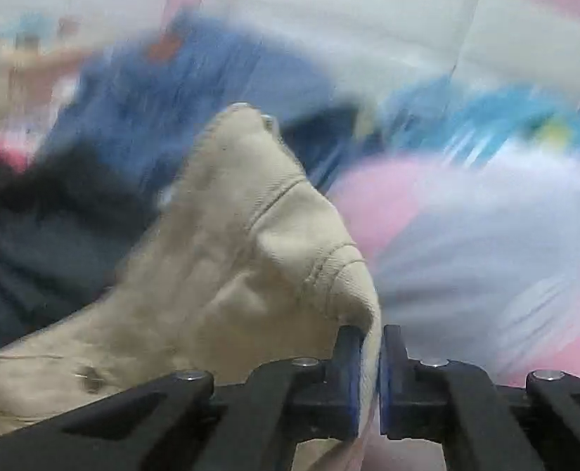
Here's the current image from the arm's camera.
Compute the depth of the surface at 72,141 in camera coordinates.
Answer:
49 cm from the camera.
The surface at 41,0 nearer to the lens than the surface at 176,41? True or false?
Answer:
false
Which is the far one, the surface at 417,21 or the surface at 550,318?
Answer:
The surface at 417,21 is further.
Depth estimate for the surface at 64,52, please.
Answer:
114 cm, roughly.
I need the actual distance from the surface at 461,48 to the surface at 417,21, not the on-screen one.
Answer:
Close to 12 cm.
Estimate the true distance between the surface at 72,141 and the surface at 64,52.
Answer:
The distance is about 81 cm.
